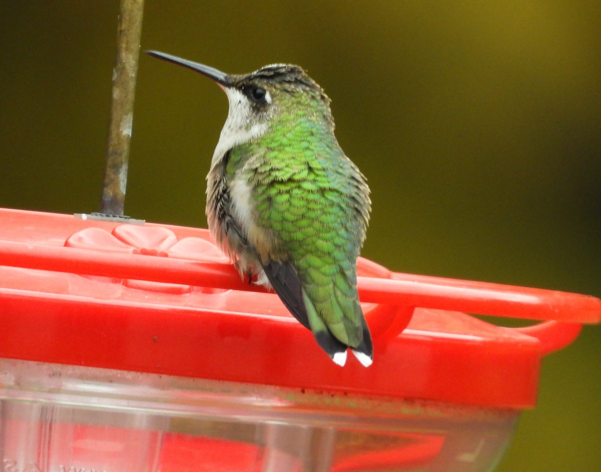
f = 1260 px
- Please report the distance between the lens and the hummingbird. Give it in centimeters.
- approximately 23.9 centimeters
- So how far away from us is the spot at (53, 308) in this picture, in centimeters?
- approximately 19.5 centimeters
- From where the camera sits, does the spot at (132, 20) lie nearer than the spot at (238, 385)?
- no
